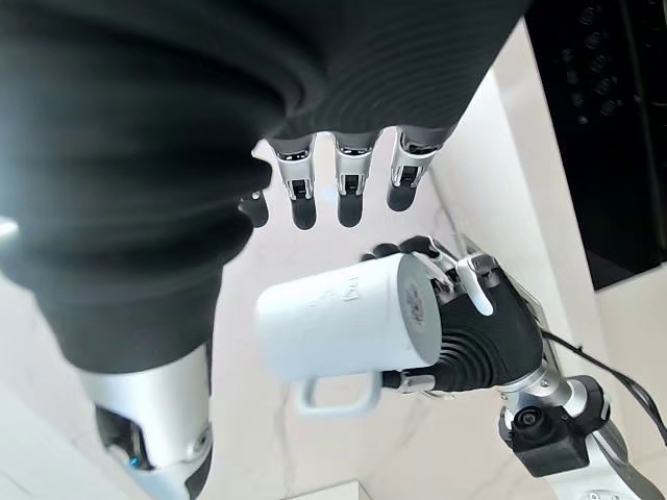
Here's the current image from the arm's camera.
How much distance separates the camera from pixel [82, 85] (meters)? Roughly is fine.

That's 0.04 m.

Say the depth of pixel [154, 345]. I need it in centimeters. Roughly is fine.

About 7 cm from the camera.

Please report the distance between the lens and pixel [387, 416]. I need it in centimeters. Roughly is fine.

Depth: 86 cm.

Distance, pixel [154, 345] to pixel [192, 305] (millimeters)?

Estimated: 13 mm.

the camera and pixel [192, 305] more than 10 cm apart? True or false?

False.

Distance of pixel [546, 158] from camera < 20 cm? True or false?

False.

